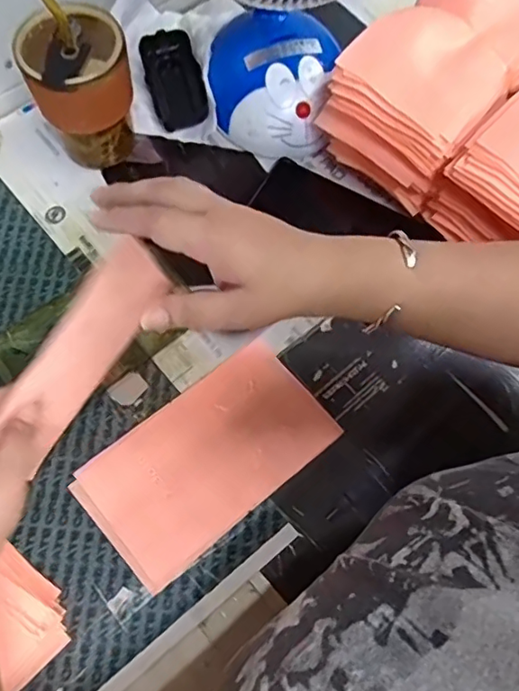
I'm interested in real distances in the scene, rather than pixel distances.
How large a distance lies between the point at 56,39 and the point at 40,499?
37.1 cm

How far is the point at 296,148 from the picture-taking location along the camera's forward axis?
0.547 meters

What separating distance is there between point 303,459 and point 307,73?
1.160ft

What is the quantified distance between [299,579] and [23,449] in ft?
0.731

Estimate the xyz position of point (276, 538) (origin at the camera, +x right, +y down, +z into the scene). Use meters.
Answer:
(0.013, 0.151, 0.416)

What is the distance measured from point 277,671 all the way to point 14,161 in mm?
513

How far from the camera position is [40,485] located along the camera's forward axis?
42.3 cm

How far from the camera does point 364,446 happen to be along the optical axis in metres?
0.446

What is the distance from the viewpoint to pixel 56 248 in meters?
0.510

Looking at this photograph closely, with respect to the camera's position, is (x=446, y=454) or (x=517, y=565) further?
(x=446, y=454)

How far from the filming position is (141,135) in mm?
566

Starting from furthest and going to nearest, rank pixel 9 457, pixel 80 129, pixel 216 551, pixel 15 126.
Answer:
pixel 15 126 → pixel 80 129 → pixel 216 551 → pixel 9 457

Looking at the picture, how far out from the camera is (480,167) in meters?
0.444

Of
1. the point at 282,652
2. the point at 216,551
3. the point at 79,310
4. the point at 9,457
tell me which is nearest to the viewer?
the point at 282,652

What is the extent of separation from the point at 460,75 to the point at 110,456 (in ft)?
1.392

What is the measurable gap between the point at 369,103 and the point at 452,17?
0.103 m

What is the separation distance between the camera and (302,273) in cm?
32.9

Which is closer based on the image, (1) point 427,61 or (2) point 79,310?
(2) point 79,310

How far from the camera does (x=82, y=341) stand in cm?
36.9

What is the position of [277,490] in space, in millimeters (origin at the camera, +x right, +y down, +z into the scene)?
(14, 117, 430)

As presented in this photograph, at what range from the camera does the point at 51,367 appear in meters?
0.352

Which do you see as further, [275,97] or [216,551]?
[275,97]

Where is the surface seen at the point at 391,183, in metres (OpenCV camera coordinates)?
(0.118, -0.143, 0.506)
